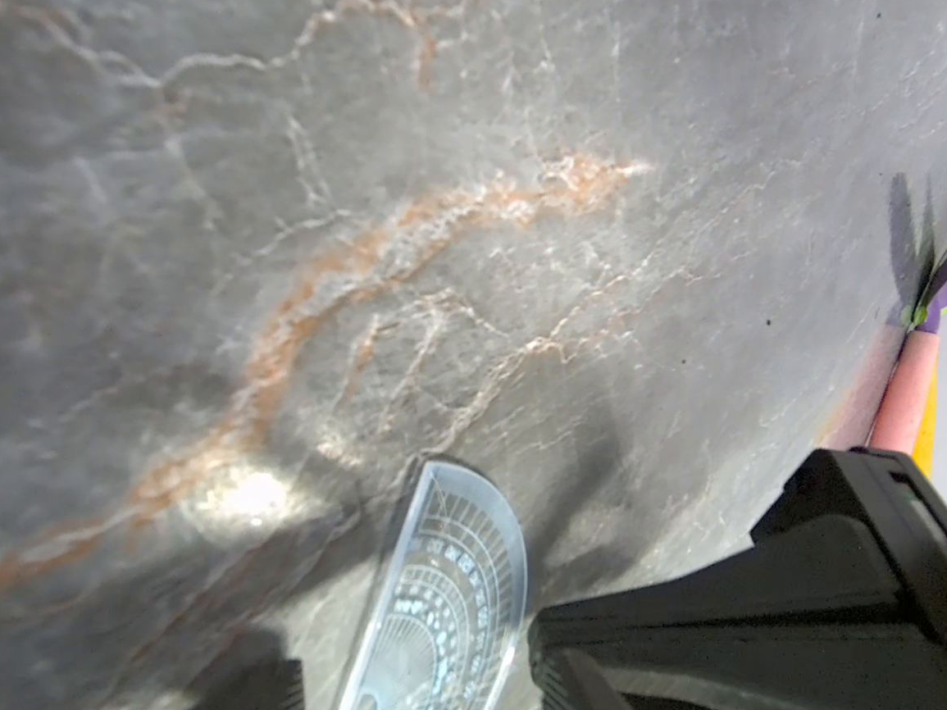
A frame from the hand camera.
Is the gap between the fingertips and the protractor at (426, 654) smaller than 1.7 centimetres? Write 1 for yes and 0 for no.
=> 0
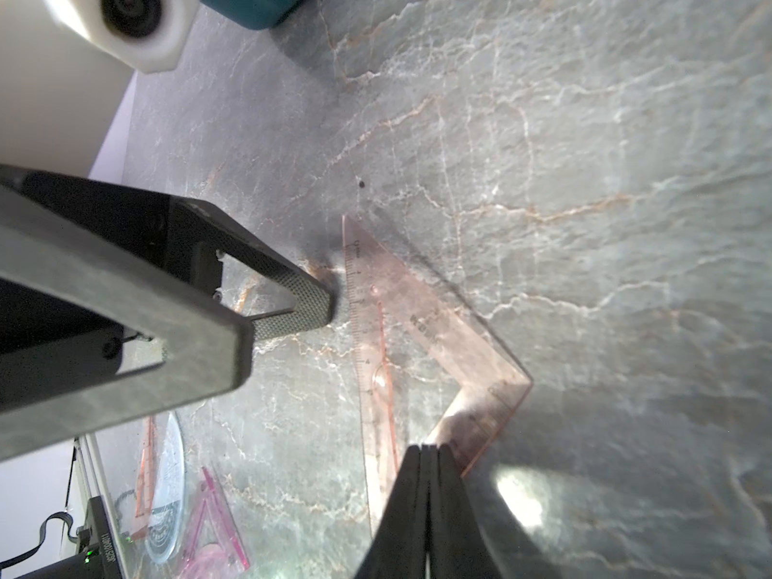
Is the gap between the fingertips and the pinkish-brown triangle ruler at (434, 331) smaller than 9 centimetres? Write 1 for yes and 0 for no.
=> 1
